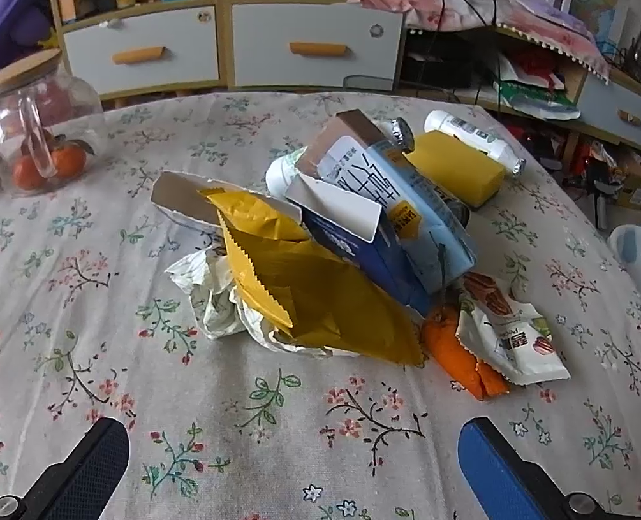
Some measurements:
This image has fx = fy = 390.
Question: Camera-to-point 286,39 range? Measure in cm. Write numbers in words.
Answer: Seventy-four centimetres.

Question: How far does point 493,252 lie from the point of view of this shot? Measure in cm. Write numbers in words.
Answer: Twenty-nine centimetres.

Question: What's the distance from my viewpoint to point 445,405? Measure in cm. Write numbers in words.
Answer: Twenty centimetres.

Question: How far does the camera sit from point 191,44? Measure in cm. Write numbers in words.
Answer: Seventy-three centimetres.

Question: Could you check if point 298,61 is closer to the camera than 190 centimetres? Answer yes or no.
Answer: Yes.

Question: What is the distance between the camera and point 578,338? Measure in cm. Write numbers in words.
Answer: Twenty-four centimetres.

